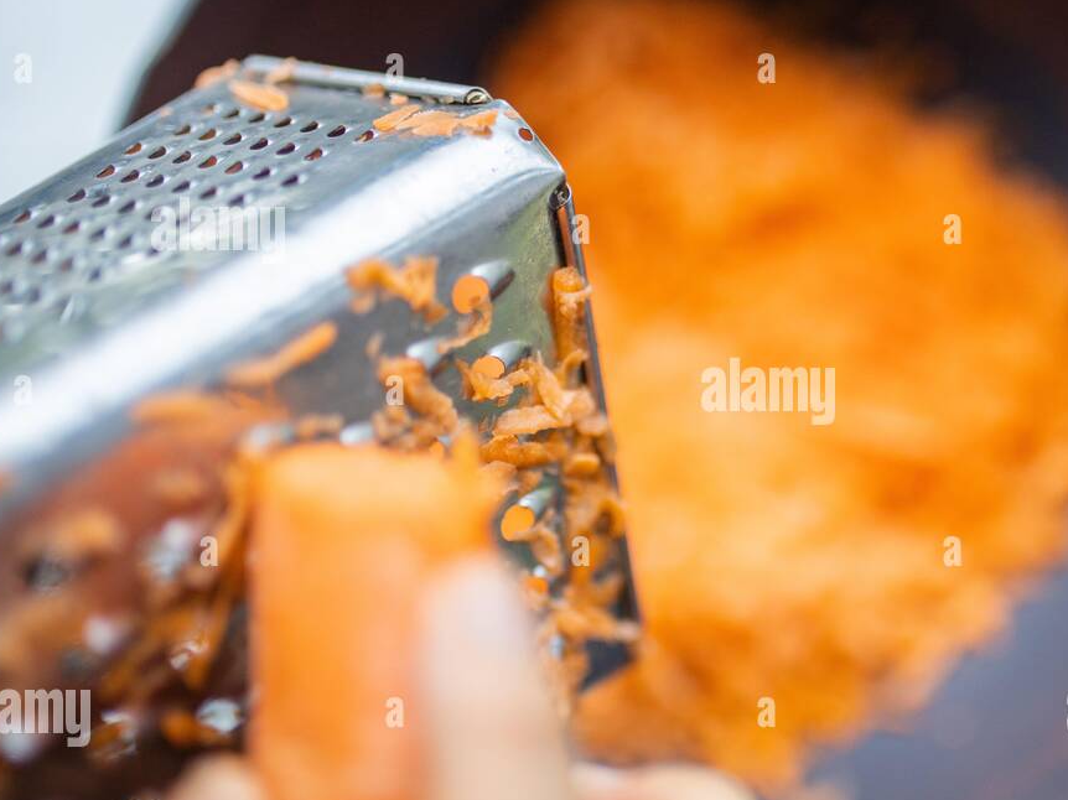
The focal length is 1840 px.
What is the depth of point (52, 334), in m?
0.243
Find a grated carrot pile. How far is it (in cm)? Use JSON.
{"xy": [839, 297], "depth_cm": 42.7}
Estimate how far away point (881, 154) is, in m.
0.442
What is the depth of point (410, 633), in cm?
25.3
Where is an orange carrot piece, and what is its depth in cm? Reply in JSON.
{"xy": [351, 661], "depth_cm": 25.4}
